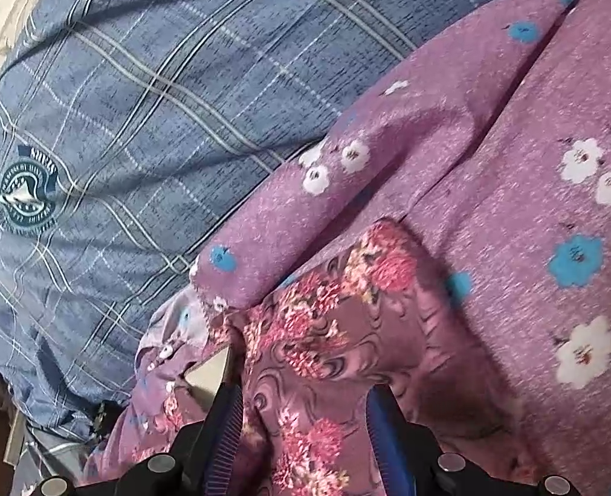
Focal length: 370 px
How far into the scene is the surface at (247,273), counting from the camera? It's 27.9cm away.
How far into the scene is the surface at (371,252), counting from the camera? It's 19.4cm away.
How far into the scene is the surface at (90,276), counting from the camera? It's 40.2cm away.
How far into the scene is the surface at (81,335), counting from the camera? It's 44.8cm away.
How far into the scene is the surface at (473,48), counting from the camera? It's 20.3cm away.
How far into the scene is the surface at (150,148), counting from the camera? It's 32.7cm away.
